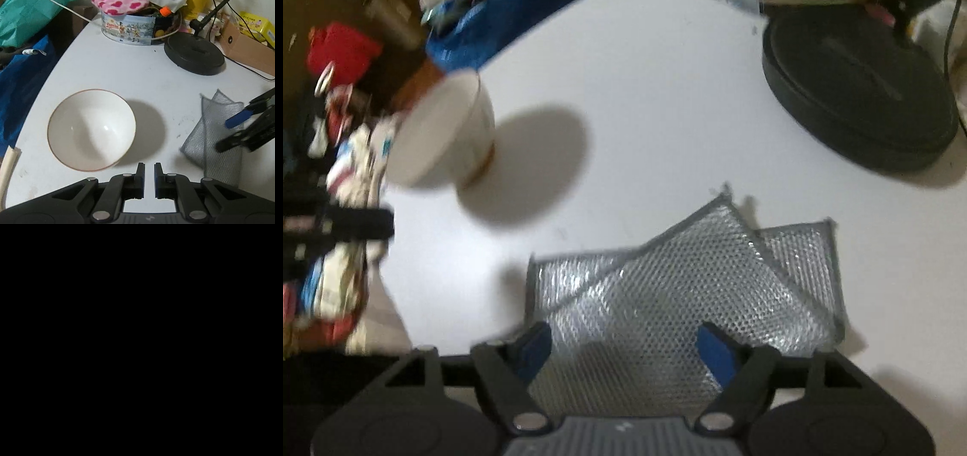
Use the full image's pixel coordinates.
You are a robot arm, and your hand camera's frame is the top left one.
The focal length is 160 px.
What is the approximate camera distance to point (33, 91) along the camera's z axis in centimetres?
39.2

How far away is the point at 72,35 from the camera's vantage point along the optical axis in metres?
0.52

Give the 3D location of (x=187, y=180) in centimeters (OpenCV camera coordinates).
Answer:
(3.0, 4.0, 8.9)

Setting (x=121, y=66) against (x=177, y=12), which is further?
(x=177, y=12)

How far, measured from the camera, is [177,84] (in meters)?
0.33

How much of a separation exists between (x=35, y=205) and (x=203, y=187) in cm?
8.7

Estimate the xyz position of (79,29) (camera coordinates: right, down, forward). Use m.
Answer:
(-0.202, -0.288, 0.491)

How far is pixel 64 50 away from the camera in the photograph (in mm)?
528

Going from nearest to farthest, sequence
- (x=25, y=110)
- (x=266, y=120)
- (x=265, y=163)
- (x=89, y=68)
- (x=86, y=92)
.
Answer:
(x=266, y=120) → (x=86, y=92) → (x=265, y=163) → (x=89, y=68) → (x=25, y=110)

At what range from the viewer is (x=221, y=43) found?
464 millimetres

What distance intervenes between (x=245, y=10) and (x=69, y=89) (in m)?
0.62

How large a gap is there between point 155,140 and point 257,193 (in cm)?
21.3

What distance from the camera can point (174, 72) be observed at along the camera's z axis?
35.8 centimetres

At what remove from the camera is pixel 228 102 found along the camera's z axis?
0.32 metres

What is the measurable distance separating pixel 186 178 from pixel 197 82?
0.971ft

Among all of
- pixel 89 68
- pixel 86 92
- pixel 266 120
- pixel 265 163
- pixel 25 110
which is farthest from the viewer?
pixel 25 110

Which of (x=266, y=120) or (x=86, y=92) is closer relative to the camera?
(x=266, y=120)

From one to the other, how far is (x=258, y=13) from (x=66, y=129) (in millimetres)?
697

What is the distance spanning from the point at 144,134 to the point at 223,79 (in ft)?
0.86

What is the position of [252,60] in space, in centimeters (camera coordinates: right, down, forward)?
(35.7, -17.4, 40.7)

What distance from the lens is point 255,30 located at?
35.7cm

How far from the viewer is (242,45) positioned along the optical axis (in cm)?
38.0

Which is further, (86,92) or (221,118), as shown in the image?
(221,118)
